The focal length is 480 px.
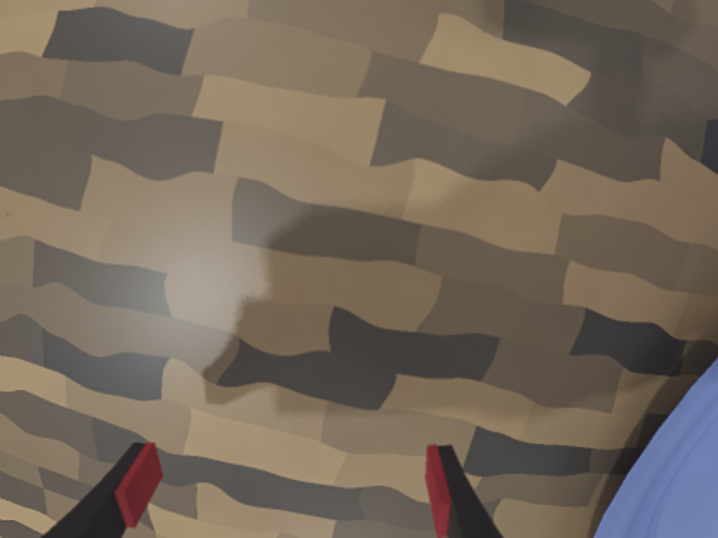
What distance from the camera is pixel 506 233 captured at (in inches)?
5.31

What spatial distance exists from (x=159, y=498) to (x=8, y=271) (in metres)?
0.097

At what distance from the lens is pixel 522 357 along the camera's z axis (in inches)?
5.63

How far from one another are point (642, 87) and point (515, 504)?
0.148 m

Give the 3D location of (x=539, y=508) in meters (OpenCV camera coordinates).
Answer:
(0.067, 0.089, 0.156)

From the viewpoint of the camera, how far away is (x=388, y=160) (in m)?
0.130

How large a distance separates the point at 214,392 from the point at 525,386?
9.8cm

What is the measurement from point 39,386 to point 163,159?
95mm

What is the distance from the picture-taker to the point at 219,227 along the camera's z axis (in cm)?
13.4

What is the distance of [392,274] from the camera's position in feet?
0.449

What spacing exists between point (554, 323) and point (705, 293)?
0.062 meters

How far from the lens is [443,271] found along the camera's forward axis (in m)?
0.137

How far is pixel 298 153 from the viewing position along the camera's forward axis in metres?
0.130

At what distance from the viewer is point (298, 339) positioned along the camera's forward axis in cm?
14.1

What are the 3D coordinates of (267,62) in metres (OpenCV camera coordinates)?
(-0.025, -0.057, 0.124)

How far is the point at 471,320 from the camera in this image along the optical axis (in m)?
0.140

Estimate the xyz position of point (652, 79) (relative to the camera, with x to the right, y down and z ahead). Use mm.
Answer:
(93, -59, 125)
